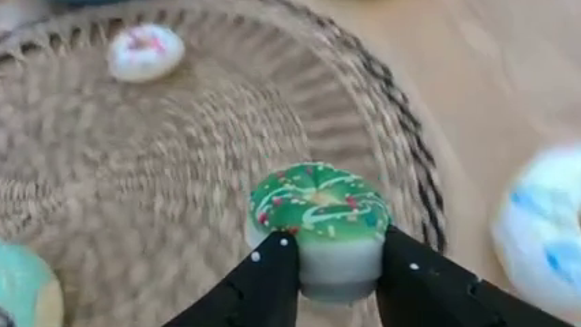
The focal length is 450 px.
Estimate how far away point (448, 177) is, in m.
0.22
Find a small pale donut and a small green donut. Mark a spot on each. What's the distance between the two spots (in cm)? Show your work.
Small pale donut: pixel (146, 49), depth ≈ 27.6 cm
Small green donut: pixel (315, 203), depth ≈ 10.5 cm
Offset across the image ≈ 12.8 cm
Depth offset = 27.6 - 10.5 = 17.1 cm
Distance = √(offset across the image² + depth offset²) = √(12.8² + 17.1²) = 21.4 cm
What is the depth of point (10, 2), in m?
0.37
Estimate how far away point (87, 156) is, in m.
0.25
